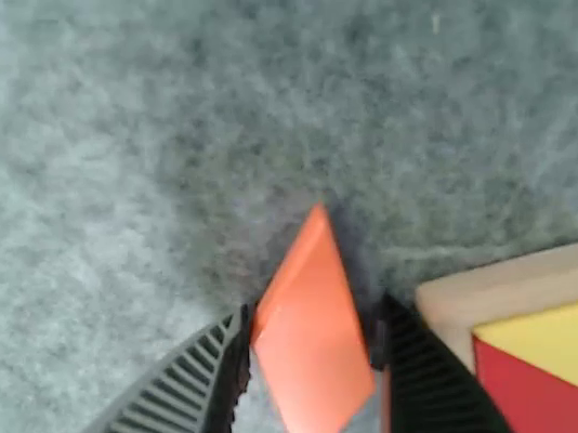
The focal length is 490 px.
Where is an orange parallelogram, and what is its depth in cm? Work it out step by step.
Location: (312, 341)
Edges: (254, 352), (359, 321)
Apparent span = √((359 - 254)² + (352 - 321)²) = 109 px
Real span ≈ 2.4 cm
Distance from the camera = focal length · real span / apparent span = 490 · 2.4 / 109 = 10.8 cm
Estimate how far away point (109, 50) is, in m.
0.09
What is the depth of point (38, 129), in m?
0.09
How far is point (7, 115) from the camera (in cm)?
9.0
